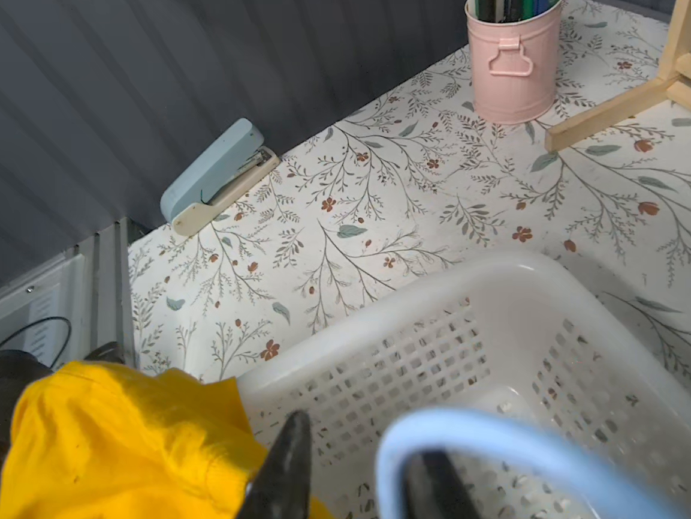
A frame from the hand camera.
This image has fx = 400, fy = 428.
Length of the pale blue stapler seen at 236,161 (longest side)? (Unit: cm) 14.2 centimetres
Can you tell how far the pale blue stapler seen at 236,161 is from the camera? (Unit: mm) 485 millimetres
